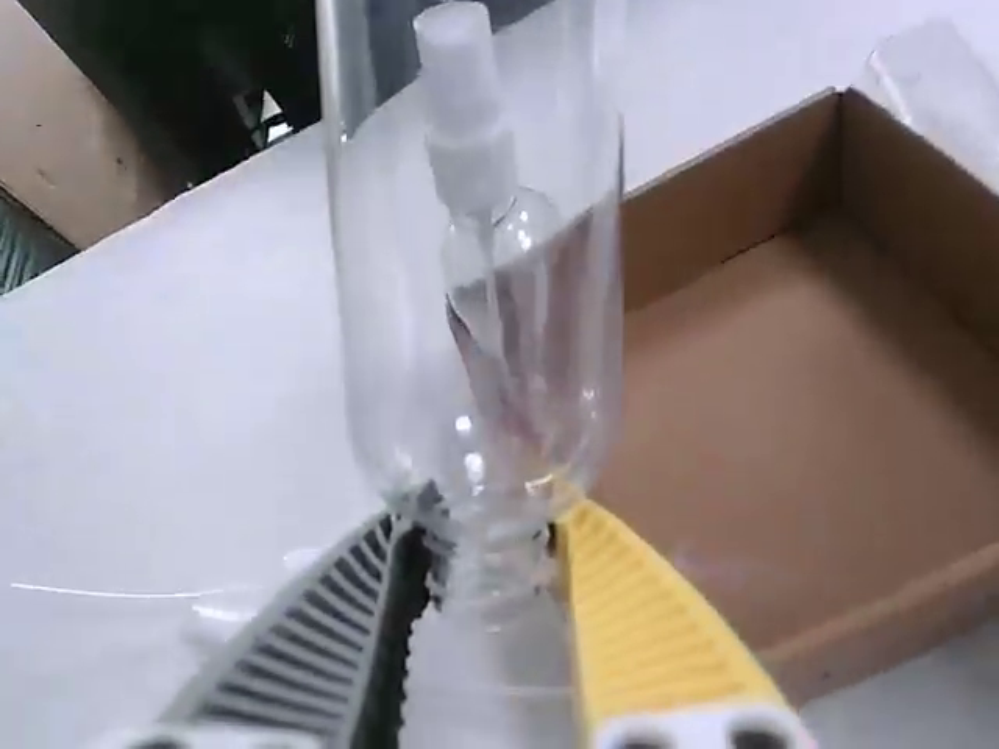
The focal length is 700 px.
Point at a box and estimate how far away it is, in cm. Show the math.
Pixel: (806, 456)
Opposite edges: (797, 108), (797, 699)
Size in the image = 699 - 108 = 591 px
Actual size ~ 17.8 cm
Distance = focal length * actual size / size in the image = 700 * 17.8 / 591 = 21.1 cm
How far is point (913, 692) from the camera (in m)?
0.178
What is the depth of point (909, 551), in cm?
19.6
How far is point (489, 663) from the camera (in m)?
0.216
